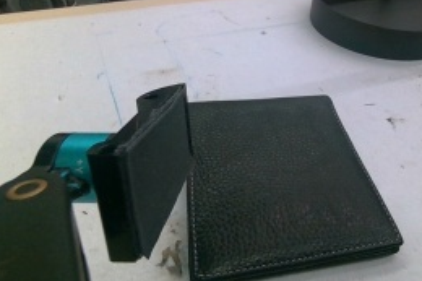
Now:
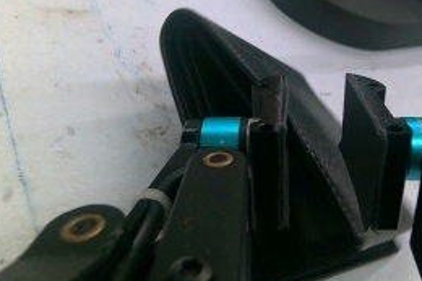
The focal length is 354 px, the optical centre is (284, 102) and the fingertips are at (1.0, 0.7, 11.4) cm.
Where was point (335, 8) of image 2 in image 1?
[377, 29]
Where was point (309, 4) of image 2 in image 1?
[351, 30]
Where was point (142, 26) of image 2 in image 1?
[213, 73]
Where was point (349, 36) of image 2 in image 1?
[394, 51]
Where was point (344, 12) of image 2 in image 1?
[387, 30]
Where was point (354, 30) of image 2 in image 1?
[399, 44]
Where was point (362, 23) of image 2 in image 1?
[406, 37]
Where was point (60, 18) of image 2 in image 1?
[157, 77]
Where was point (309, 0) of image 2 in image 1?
[350, 27]
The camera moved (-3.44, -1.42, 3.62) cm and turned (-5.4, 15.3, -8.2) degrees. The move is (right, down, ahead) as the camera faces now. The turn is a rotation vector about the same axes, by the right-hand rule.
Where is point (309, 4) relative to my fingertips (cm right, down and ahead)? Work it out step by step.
In image 1: (351, 30)
Lens distortion: small
Without the rotation = (351, 30) rotated by (5.4, -15.3, 8.2) degrees = (268, 0)
Disparity in x = 268 - 309 = -41 px
Pixels from centre = 268 - 284 = -16 px
Depth = (focal length * move right - pixels from centre * move ahead) / disparity = (354 * (-3.44) - (-16) * 3.62) / (-41) = (-1217.76 - (-57.92)) / (-41) = -1159.84 / (-41) = 28.3 cm
Right of the camera = (x - centre x) * depth / focal length = (309 - 284) * 28.3 / 354 = 2.0 cm
Down from the camera = (y - centre y) * depth / focal length = (4 - 102) * 28.3 / 354 = -7.8 cm
From the fingertips = (right, down, depth) - fingertips = (2.0, -7.8, 28.3) - (1.0, 0.7, 11.4) = (1.0, -8.5, 16.9) cm
Between the fingers? no
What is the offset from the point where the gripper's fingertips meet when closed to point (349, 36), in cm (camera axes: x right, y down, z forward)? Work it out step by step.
In image 1: (394, 51)
Lens distortion: small
Without the rotation = (394, 51) rotated by (5.4, -15.3, 8.2) degrees = (306, 29)
Disparity in x = 306 - 349 = -43 px
Pixels from centre = 306 - 284 = 22 px
Depth = (focal length * move right - pixels from centre * move ahead) / disparity = (354 * (-3.44) - 22 * 3.62) / (-43) = (-1217.76 - 79.64) / (-43) = -1297.4 / (-43) = 30.2 cm
Right of the camera = (x - centre x) * depth / focal length = (349 - 284) * 30.2 / 354 = 5.5 cm
Down from the camera = (y - centre y) * depth / focal length = (36 - 102) * 30.2 / 354 = -5.6 cm
From the fingertips = (right, down, depth) - fingertips = (5.5, -5.6, 30.2) - (1.0, 0.7, 11.4) = (4.5, -6.3, 18.8) cm
Between the fingers? no
